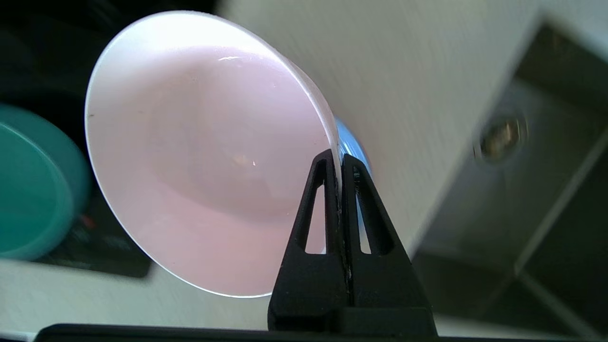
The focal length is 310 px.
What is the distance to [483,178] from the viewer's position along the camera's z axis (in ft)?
2.093

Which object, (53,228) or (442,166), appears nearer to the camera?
(53,228)

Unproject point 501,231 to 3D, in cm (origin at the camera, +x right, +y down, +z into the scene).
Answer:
(45.5, 13.5, 70.6)

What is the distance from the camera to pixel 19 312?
316 mm

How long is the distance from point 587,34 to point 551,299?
0.583m

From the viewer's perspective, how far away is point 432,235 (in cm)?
66.9

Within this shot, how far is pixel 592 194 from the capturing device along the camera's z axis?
649 millimetres

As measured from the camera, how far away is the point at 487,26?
304 millimetres

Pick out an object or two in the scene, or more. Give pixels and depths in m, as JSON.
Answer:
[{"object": "drain strainer", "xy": [498, 138], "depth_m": 0.607}]

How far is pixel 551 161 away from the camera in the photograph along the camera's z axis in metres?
0.658

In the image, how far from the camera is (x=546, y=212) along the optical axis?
712 millimetres

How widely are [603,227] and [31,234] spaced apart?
0.909 metres

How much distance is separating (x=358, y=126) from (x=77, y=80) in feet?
0.826

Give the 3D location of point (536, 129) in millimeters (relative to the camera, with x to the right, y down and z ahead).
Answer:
(469, -87, 615)

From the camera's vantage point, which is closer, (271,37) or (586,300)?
(271,37)

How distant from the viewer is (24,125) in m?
0.218

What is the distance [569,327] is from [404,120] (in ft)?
2.113
